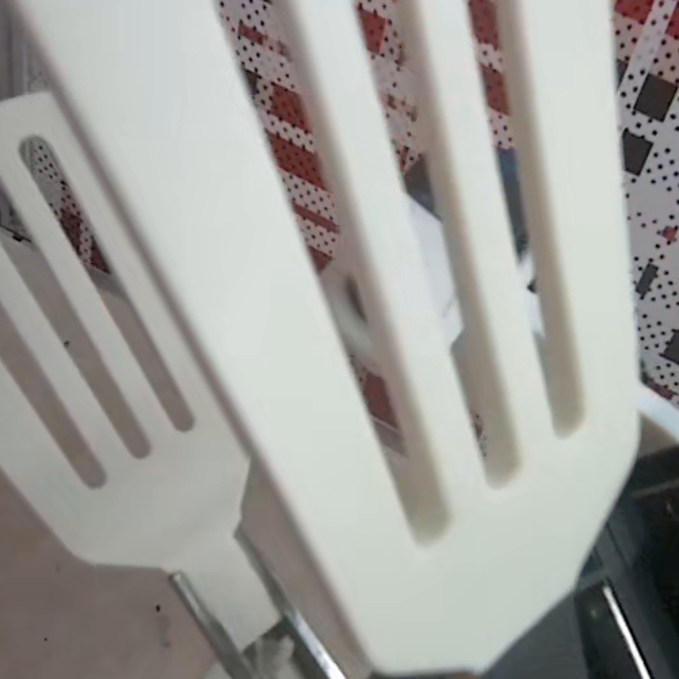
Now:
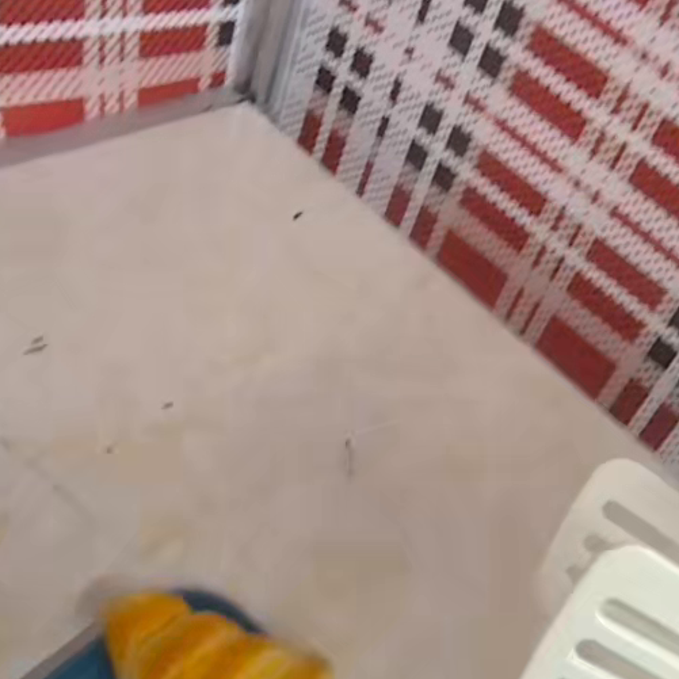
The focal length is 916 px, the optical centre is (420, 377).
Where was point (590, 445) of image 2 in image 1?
hidden
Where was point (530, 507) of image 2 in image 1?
hidden
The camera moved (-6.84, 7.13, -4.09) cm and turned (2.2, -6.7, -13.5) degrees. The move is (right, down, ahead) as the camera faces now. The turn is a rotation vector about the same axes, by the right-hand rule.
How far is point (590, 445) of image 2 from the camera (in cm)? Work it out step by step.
Same point in image 1: hidden, so can't triangulate
Depth ≈ 64.0 cm
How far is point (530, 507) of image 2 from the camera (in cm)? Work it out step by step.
Same point in image 1: hidden, so can't triangulate
Depth ≈ 58.0 cm
